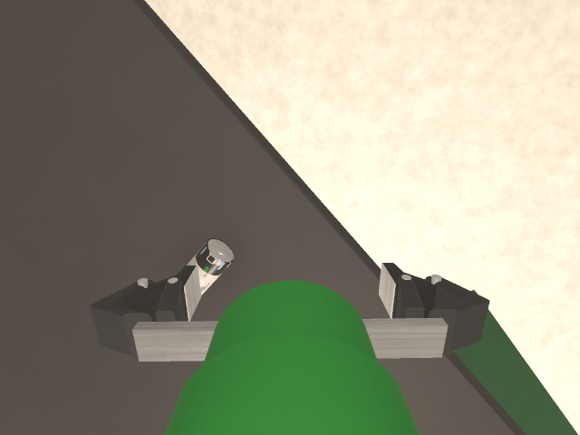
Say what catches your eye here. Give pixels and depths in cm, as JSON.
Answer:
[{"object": "battery", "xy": [211, 262], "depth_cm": 29.2}]

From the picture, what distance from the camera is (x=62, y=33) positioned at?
0.297 meters

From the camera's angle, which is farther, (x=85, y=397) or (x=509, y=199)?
(x=509, y=199)

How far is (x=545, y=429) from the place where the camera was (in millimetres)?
683

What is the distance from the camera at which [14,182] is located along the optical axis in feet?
1.186

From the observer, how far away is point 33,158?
0.346 meters

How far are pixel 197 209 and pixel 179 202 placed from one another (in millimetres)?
20

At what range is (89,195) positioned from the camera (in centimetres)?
34.3

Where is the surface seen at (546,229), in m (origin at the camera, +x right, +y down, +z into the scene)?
(0.936, 0.045, 1.102)

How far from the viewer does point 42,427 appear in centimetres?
48.7

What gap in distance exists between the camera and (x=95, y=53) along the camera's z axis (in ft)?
0.967

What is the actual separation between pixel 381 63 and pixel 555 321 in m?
1.194

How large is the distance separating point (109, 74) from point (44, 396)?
489 mm

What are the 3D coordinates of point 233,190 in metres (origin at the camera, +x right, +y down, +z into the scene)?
(-0.057, -0.027, 0.302)

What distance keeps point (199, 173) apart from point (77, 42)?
173 mm

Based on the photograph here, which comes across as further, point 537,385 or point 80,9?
point 537,385

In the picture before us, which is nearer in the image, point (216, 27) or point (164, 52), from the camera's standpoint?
point (164, 52)

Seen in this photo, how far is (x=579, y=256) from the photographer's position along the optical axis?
1101mm
